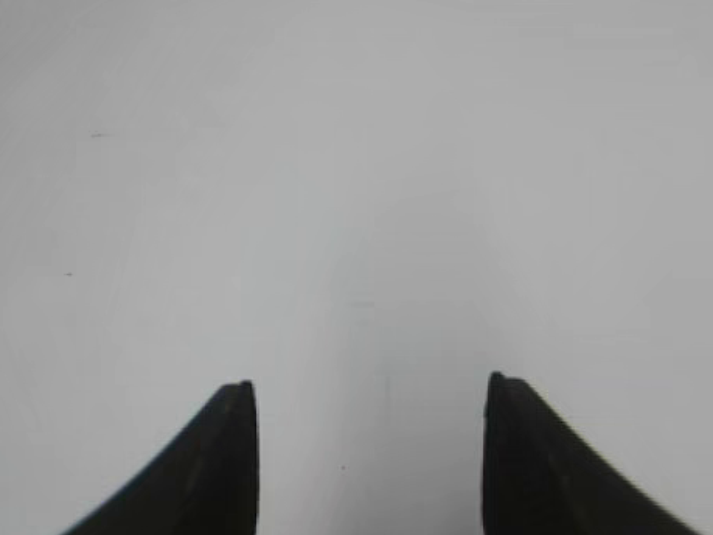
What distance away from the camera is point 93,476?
0.34 metres

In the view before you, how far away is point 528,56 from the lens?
0.50 metres

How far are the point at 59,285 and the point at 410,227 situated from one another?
0.606 feet

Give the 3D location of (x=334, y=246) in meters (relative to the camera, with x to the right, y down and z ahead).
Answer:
(-0.012, -0.011, 0.410)

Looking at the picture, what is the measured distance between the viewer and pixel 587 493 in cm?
8.4

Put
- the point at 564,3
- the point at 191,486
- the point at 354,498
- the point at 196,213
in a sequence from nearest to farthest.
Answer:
the point at 191,486
the point at 354,498
the point at 196,213
the point at 564,3

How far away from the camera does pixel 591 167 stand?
1.464ft

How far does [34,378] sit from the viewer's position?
363 millimetres

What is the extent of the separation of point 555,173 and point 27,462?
313mm

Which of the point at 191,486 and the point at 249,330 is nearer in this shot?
the point at 191,486

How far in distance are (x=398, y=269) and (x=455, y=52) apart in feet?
0.59

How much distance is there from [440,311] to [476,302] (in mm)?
20

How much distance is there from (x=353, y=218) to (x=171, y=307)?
0.355ft

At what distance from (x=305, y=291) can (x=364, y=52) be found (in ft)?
0.62

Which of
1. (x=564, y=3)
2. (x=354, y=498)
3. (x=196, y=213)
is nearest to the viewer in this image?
(x=354, y=498)

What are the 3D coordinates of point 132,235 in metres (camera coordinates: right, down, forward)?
(-0.119, -0.017, 0.412)

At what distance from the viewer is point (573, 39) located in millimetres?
513

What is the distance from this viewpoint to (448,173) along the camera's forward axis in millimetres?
442

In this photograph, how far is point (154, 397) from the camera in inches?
14.13

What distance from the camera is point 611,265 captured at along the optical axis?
406 mm

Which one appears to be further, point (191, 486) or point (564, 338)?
point (564, 338)

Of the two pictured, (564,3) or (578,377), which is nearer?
(578,377)

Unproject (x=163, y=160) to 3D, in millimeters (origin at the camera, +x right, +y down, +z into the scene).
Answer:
(-111, -61, 443)
